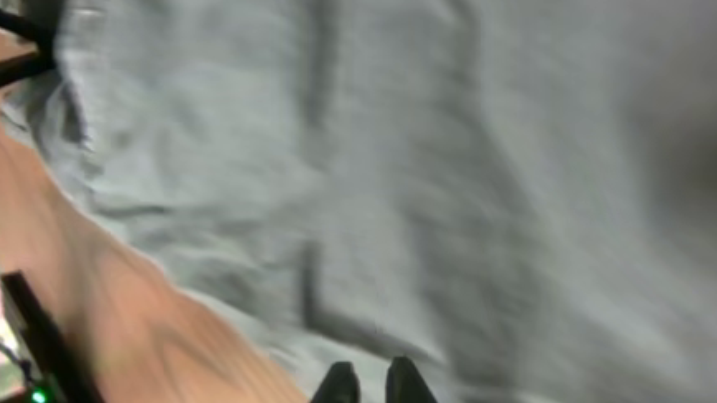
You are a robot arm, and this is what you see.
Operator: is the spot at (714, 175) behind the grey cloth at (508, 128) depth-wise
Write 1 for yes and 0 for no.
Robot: 0
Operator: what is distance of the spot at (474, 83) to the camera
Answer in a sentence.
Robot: From the lens, the spot at (474, 83) is about 15.1 centimeters away.
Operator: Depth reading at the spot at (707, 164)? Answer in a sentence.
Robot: The spot at (707, 164) lies at roughly 11.3 centimeters from the camera.
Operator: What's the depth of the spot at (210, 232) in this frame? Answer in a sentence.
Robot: Looking through the camera, the spot at (210, 232) is about 27.4 centimeters away.
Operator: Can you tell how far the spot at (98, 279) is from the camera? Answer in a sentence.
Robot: Along the camera's viewing axis, the spot at (98, 279) is 43.3 centimeters out.
